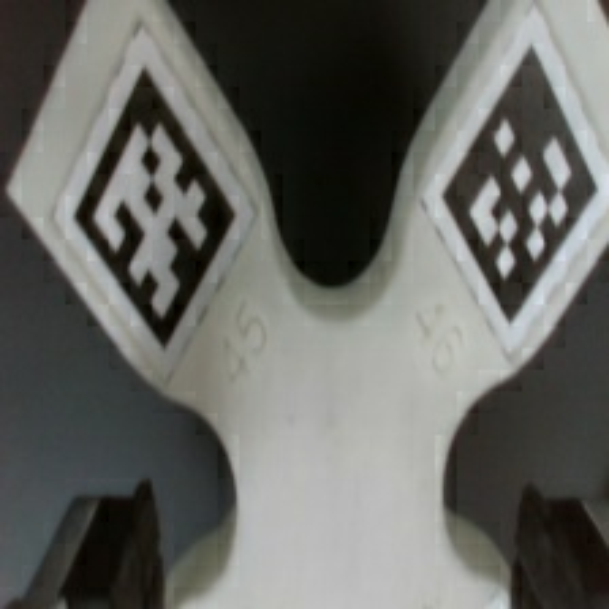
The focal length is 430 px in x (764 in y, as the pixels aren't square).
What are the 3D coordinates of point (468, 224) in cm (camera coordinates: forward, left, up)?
(7.8, -2.9, 0.8)

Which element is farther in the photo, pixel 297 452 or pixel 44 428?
pixel 44 428

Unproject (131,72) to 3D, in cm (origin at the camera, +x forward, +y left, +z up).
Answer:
(7.3, 3.0, 2.2)

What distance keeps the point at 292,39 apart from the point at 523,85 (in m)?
0.06

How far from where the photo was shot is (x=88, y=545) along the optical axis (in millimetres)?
71

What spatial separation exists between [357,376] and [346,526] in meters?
0.02

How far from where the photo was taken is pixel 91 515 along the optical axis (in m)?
0.07

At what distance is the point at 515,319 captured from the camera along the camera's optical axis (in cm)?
8.1

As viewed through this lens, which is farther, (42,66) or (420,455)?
(42,66)

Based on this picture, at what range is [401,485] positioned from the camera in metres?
0.09

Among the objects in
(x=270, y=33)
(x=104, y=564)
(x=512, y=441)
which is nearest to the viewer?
(x=104, y=564)

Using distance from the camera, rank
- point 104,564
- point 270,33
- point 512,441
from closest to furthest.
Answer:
1. point 104,564
2. point 270,33
3. point 512,441

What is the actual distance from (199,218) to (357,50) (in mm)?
52

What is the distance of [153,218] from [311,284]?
3.2 cm

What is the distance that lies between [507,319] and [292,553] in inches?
1.95

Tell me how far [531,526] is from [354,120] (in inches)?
2.58

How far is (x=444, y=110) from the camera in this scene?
0.08 metres

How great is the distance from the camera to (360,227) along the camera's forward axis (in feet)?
0.38

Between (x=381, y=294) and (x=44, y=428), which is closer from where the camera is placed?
(x=381, y=294)

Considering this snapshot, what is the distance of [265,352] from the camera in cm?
8.1

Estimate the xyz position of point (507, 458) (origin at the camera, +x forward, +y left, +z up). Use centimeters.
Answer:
(13.0, -6.0, -2.7)

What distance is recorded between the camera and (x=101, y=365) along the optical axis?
0.12 meters

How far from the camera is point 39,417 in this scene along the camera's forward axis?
0.12m
